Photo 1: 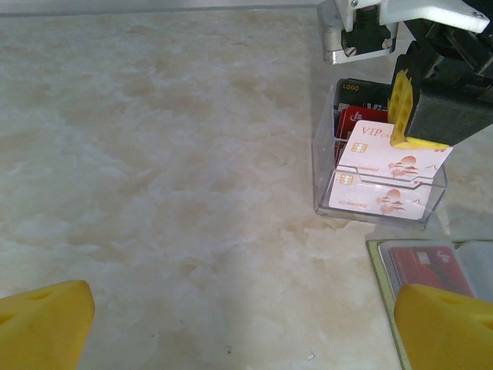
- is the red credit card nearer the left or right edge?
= right
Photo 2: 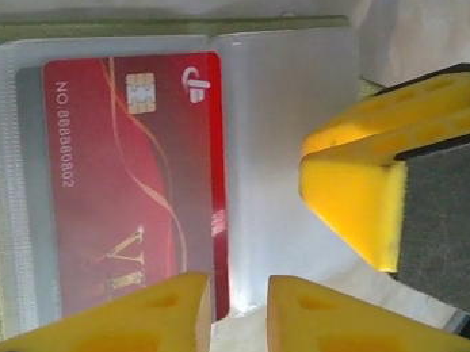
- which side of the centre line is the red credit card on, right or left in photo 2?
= left
